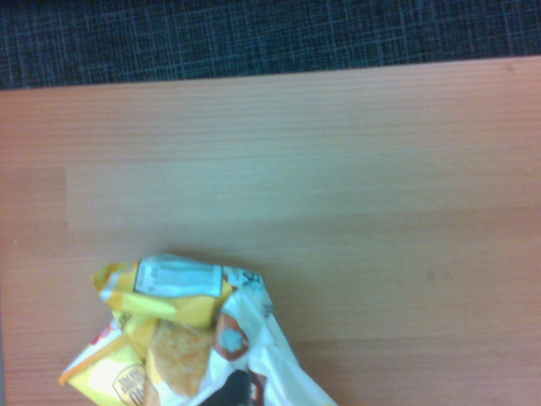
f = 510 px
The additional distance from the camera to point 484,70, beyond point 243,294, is 5 cm.
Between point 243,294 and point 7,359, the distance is 14 cm.
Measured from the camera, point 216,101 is 26 cm away.
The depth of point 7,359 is 26 cm.
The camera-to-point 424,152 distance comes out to 26 cm.
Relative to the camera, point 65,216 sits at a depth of 27 cm.
